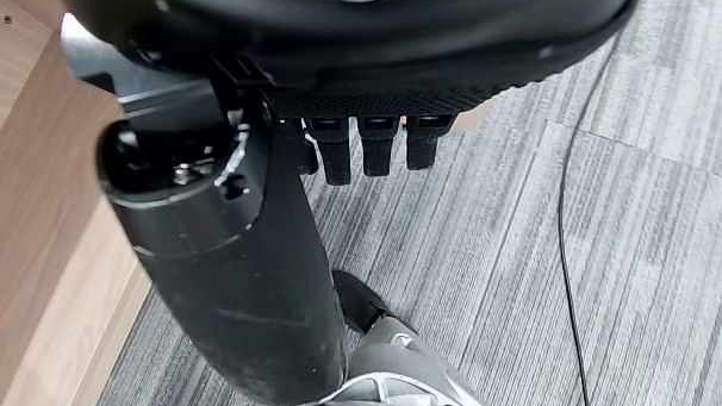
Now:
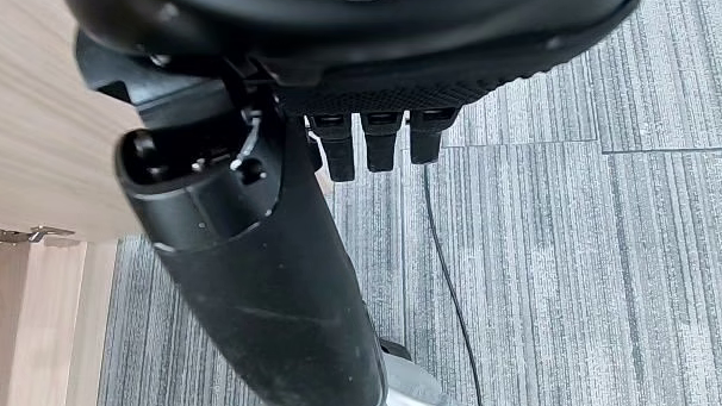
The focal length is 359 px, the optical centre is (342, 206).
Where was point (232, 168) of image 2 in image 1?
moved
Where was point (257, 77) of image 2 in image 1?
on the gripper
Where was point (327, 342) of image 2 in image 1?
on the gripper
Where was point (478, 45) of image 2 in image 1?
on the gripper
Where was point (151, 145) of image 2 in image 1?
on the gripper
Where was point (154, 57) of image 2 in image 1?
on the gripper
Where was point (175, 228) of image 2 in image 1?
on the gripper
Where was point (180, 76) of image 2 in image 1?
on the gripper
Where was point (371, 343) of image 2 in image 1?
on the gripper
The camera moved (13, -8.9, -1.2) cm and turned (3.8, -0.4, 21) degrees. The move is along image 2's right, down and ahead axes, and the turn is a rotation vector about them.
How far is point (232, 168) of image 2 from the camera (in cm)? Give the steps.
Same point in image 1: it moved, so can't triangulate
Depth by eye ~ 6.1 cm
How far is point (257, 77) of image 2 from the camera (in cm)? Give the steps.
Same point in image 1: it moves with the camera, so can't triangulate
Depth by eye ~ 6.1 cm
